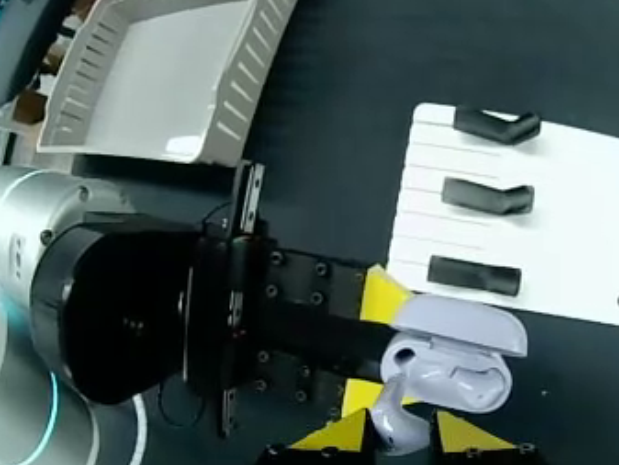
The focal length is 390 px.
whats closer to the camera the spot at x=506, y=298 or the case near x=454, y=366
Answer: From the camera's viewpoint, the closer of the spot at x=506, y=298 and the case near x=454, y=366 is the case near x=454, y=366.
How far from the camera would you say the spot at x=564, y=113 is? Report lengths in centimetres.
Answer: Seen from the camera, the spot at x=564, y=113 lies at a depth of 27.2 cm.
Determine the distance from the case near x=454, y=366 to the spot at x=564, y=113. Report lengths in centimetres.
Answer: As the crow flies, the case near x=454, y=366 to the spot at x=564, y=113 is 27.1 cm.
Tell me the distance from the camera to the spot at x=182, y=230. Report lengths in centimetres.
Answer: The depth at the spot at x=182, y=230 is 16.6 cm.
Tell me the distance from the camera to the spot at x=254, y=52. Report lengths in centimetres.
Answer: From the lens, the spot at x=254, y=52 is about 35.4 cm away.
